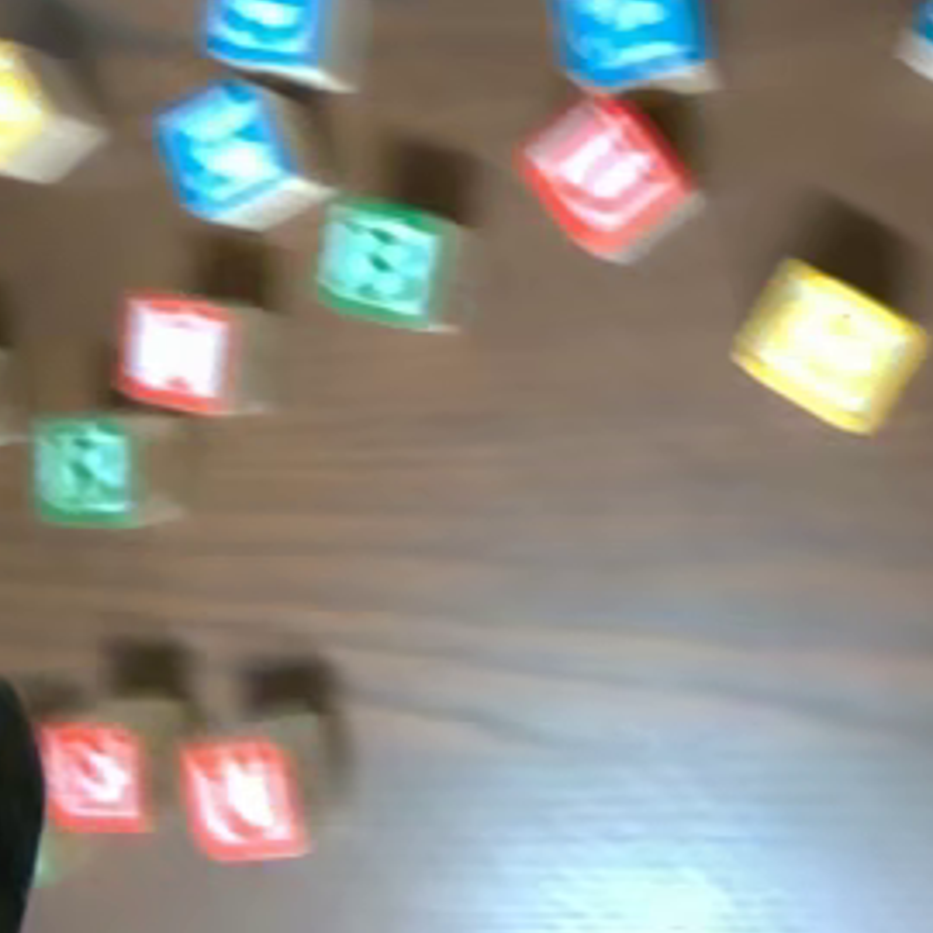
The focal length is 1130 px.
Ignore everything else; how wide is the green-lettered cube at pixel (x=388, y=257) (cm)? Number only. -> 3.9
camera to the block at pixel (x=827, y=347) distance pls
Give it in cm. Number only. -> 27.7
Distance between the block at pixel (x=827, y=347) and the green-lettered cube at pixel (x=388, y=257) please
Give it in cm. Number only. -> 11.7
